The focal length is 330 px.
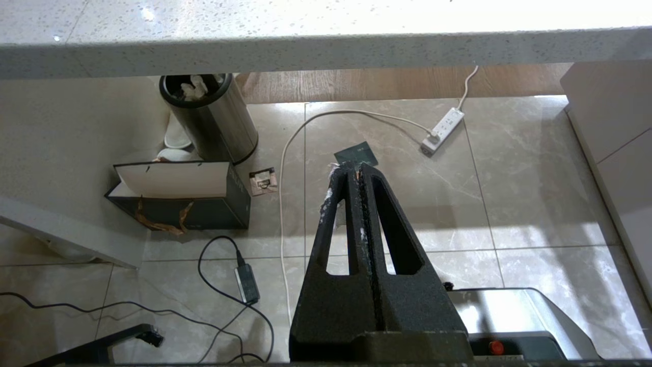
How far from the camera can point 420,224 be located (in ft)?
3.571

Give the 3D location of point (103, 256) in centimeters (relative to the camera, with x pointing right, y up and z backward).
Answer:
(-61.2, -19.1, -90.8)

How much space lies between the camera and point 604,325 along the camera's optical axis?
0.941 metres

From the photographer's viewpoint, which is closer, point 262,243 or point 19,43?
point 19,43

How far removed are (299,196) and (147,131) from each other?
0.533 m

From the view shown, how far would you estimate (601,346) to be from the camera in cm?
91.9

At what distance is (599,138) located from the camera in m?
1.045

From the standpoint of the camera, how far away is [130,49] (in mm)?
284

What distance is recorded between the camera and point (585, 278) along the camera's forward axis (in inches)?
39.34

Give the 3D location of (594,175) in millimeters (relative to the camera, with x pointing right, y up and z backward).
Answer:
(918, 40, -1121)

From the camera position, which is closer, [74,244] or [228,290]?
[74,244]

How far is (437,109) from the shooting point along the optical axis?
50.81 inches

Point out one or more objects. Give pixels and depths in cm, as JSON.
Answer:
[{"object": "bin", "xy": [209, 118], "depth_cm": 98.8}]

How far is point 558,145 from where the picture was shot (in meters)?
1.204

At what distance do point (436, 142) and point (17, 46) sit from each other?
3.688 ft

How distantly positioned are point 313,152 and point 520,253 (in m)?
0.759

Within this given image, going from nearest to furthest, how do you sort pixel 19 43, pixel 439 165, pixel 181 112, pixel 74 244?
pixel 19 43 → pixel 74 244 → pixel 181 112 → pixel 439 165

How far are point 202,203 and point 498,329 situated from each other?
0.774 m
